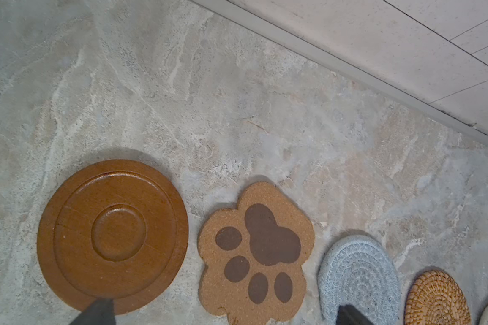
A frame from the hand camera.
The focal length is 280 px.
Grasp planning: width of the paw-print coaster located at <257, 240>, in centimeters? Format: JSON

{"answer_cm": 11.9}

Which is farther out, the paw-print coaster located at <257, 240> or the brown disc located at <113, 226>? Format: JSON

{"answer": "paw-print coaster"}

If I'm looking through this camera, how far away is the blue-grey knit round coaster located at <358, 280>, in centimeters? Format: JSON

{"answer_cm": 29.9}

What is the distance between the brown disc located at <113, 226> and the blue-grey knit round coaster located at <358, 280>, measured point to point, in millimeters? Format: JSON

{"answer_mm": 251}

